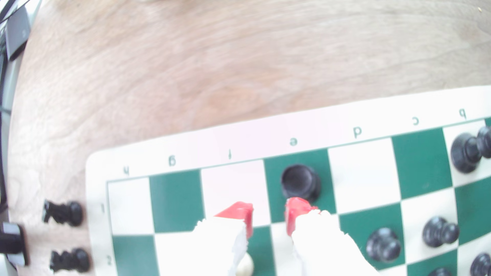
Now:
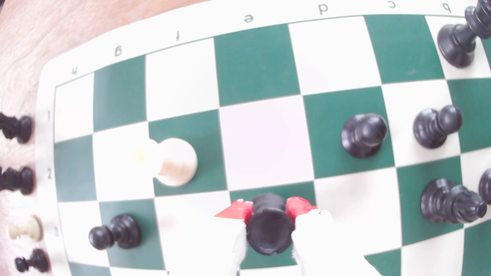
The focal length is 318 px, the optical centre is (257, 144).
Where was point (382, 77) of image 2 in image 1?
[401, 192]
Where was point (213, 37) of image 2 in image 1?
[263, 159]
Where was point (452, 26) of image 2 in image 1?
[465, 139]
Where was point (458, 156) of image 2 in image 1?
[456, 249]
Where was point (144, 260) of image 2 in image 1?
out of view
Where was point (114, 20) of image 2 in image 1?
[163, 126]
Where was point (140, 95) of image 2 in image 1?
[198, 206]
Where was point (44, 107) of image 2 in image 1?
[96, 198]
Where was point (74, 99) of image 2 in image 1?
[130, 198]
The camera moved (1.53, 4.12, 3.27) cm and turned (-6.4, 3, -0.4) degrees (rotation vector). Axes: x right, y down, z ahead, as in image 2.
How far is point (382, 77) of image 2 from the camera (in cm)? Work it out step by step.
Match in image 1: (401, 192)
Lens distortion: too large to triangulate
Depth by eye ≈ 13.2 cm
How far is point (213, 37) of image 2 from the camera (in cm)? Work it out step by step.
Match in image 1: (263, 159)
Lens distortion: too large to triangulate
Depth by eye ≈ 14.7 cm
